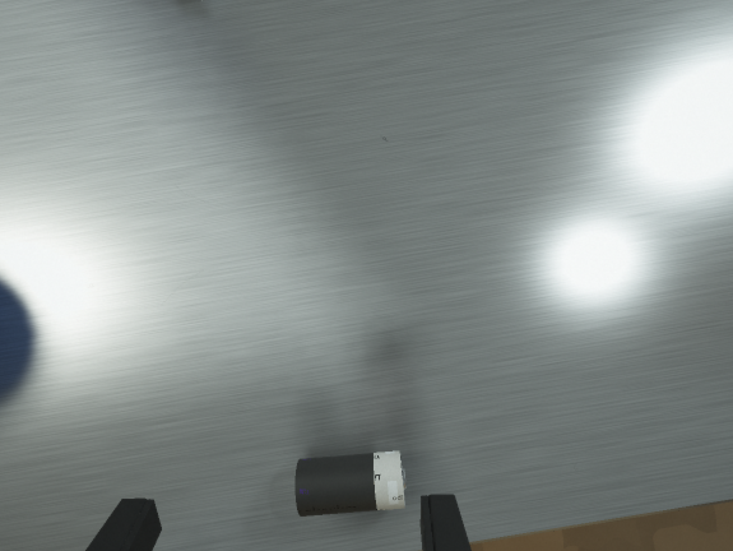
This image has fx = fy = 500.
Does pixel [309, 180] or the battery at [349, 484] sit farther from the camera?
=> pixel [309, 180]
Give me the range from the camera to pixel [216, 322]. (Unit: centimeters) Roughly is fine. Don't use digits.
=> twenty-seven centimetres
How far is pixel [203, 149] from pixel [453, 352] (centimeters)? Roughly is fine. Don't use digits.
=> eighteen centimetres
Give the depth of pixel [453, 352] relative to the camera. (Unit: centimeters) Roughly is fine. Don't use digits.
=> twenty-six centimetres
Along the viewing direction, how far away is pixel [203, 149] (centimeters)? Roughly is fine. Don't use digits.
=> twenty-eight centimetres
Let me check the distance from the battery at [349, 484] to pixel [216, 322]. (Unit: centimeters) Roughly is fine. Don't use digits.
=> eleven centimetres
